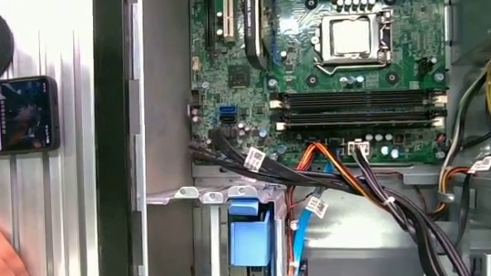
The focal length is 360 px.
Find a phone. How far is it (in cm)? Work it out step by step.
Position in the image: (22, 124)
Edges: (18, 78), (22, 152)
Span in pixels = sqrt((22 - 18)^2 + (152 - 78)^2) = 74 px
Real span: about 7.9 cm
Depth = focal length * real span / span in pixels = 360 * 7.9 / 74 = 38.4 cm
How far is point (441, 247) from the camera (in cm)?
26.3
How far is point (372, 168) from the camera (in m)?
0.350
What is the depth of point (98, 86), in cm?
20.2
